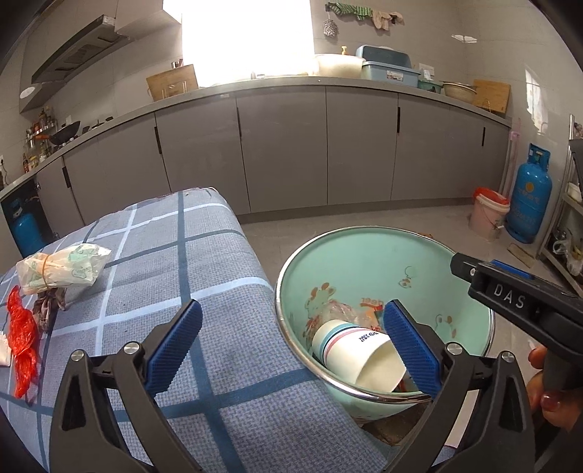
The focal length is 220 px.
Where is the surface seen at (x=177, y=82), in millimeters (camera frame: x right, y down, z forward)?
(-759, -1039, 1073)

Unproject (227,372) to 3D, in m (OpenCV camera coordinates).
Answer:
(-0.044, 0.091, 0.130)

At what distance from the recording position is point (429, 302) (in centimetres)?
25.7

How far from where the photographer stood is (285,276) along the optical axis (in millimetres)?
208

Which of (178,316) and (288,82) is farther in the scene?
(288,82)

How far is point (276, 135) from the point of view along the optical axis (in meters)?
1.005

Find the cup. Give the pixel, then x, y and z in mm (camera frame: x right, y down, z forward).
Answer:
(359, 358), at (52, 92, 150)

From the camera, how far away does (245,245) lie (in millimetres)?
271

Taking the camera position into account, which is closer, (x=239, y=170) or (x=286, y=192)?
(x=239, y=170)

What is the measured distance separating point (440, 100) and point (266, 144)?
1065mm

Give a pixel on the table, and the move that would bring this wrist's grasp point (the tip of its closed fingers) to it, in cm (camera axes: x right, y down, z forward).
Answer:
(219, 255), offset (-8.1, -1.7, 11.2)

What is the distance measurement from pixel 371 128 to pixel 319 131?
282 millimetres

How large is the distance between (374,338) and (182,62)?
5.913ft

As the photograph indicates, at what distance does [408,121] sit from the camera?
100.1 cm

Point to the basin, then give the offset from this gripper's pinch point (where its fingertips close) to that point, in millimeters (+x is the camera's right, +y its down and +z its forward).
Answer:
(292, 262), offset (0, -11, 95)

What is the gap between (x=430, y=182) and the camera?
1.222 meters

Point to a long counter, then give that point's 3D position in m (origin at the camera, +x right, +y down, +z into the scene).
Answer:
[364, 82], at (0.361, -0.776, 0.871)

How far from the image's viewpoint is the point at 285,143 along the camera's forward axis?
1.034 m

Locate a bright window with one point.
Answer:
(244, 36)

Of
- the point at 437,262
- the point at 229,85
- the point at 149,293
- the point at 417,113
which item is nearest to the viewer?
the point at 149,293

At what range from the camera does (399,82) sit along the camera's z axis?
3.456ft

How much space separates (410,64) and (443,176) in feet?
2.815
